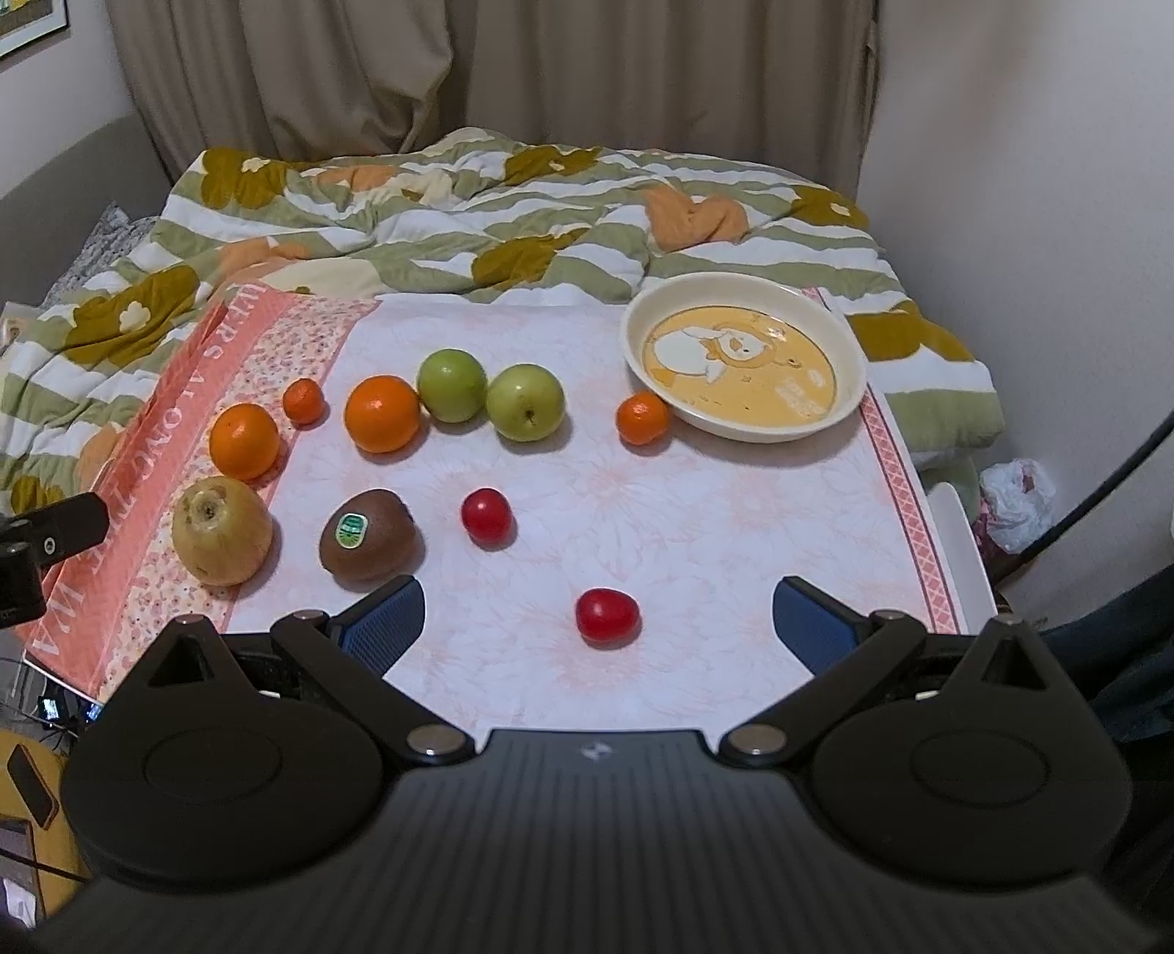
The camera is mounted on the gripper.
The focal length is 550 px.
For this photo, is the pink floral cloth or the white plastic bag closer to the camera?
The pink floral cloth.
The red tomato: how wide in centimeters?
3.6 centimetres.
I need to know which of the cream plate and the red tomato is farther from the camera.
The cream plate.
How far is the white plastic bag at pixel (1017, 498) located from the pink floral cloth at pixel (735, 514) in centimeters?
65.5 centimetres.
